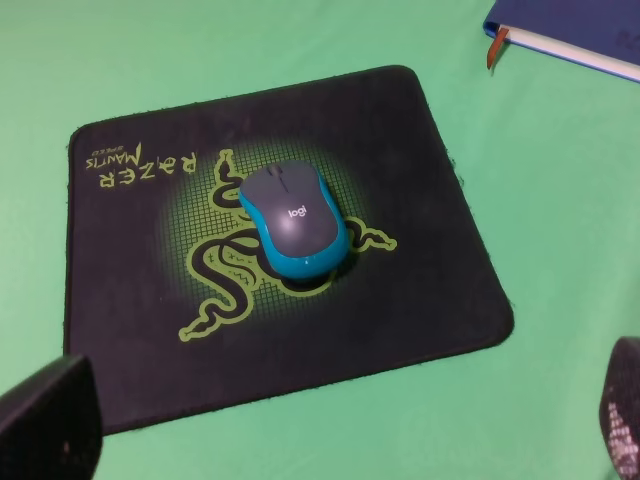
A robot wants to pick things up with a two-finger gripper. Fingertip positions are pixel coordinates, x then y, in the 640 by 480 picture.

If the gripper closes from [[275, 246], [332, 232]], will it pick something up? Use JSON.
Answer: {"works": false, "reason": "too_narrow"}

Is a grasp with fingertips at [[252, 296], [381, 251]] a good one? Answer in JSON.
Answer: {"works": false, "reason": "slips"}

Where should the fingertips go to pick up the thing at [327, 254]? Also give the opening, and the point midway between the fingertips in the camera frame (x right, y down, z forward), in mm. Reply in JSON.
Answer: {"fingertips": [[242, 245], [349, 206]], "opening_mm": 75, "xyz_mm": [-19, -12, 393]}

